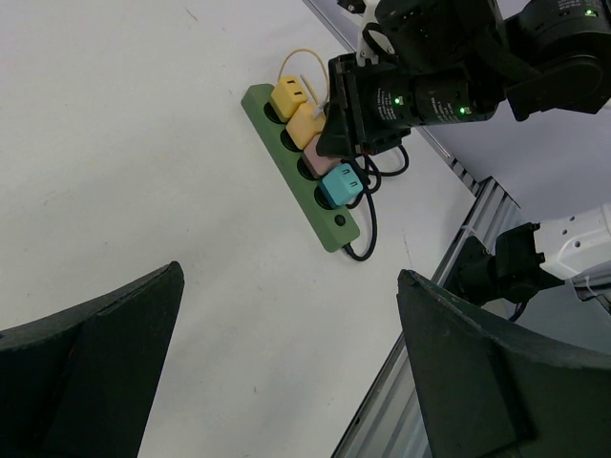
- How much farther forward along the gripper's pointing direction is the yellow plug at x=289, y=94 than the fingertips?
- 0.353 m
- Estimate the camera's range to the green power strip at x=336, y=228.
- 0.487 m
- how far left-right is the green power strip at x=336, y=228 relative to the hand
- 0.045 m right
